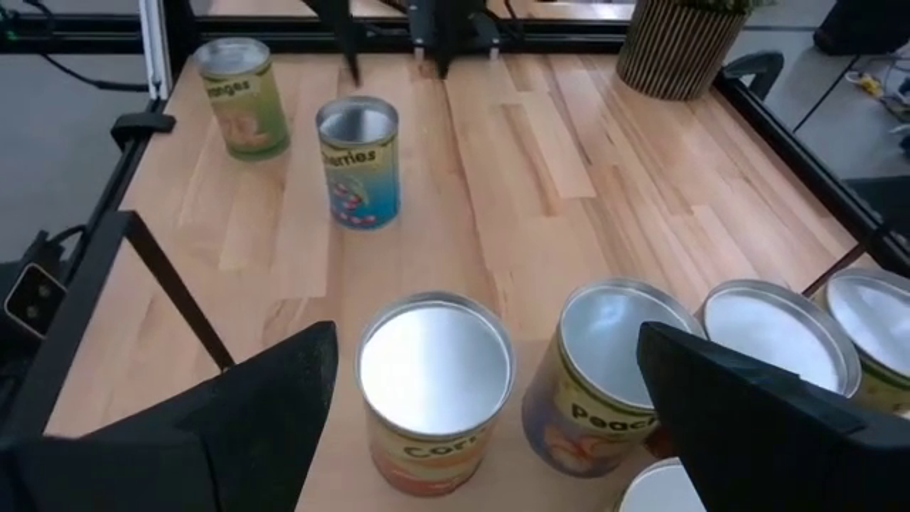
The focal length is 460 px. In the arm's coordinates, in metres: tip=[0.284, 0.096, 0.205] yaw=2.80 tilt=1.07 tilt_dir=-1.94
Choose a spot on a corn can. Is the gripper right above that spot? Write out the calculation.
Corn can: at (863, 296)
Spot straight below the gripper: below the picture
Gap right in the picture ≈ 0.204 m
Gap up in the picture ≈ 0.083 m
Picture right, in the arm's axes = (cos(yaw), sin(yaw)) = (cos(2.80), sin(2.80)) = (-0.942, 0.335)
Picture up, in the arm's axes = (-sin(yaw), cos(yaw)) = (-0.335, -0.942)
Move = gap right * picture right + gap up * picture up = 0.204 * (-0.942, 0.335) + 0.083 * (-0.335, -0.942) = (-0.220, -0.010) m
Goal = tip + move = (0.284, 0.096) + (-0.220, -0.010) = (0.064, 0.086) m
Distance to move = sqrt((-0.220)^2 + (-0.010)^2) = 0.220 m
Lined up (within 0.02 m)? 0.220 >= 0.02, so no
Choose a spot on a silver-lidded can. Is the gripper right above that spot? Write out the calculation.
Silver-lidded can: at (356, 120)
Spot straight below the gripper: below the picture
Gap right in the picture ≈ -0.086 m
Gap up in the picture ≈ 0.274 m
Picture right, in the arm's axes = (cos(yaw), sin(yaw)) = (cos(2.80), sin(2.80)) = (-0.942, 0.335)
Picture up, in the arm's axes = (-sin(yaw), cos(yaw)) = (-0.335, -0.942)
Move = gap right * picture right + gap up * picture up = -0.086 * (-0.942, 0.335) + 0.274 * (-0.335, -0.942) = (-0.011, -0.287) m
Goal = tip + move = (0.284, 0.096) + (-0.011, -0.287) = (0.273, -0.191) m
Distance to move = sqrt((-0.011)^2 + (-0.287)^2) = 0.287 m
Lined up (within 0.02 m)? 0.287 >= 0.02, so no
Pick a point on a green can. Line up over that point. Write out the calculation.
Green can: at (232, 57)
Spot straight below the gripper: below the picture
Gap right in the picture ≈ -0.213 m
Gap up in the picture ≈ 0.363 m
Picture right, in the arm's axes = (cos(yaw), sin(yaw)) = (cos(2.80), sin(2.80)) = (-0.942, 0.335)
Picture up, in the arm's axes = (-sin(yaw), cos(yaw)) = (-0.335, -0.942)
Move = gap right * picture right + gap up * picture up = -0.213 * (-0.942, 0.335) + 0.363 * (-0.335, -0.942) = (0.079, -0.413) m
Goal = tip + move = (0.284, 0.096) + (0.079, -0.413) = (0.363, -0.317) m
Distance to move = sqrt(0.079^2 + (-0.413)^2) = 0.420 m
Lined up already (within 0.02 m)? 0.420 >= 0.02, so no
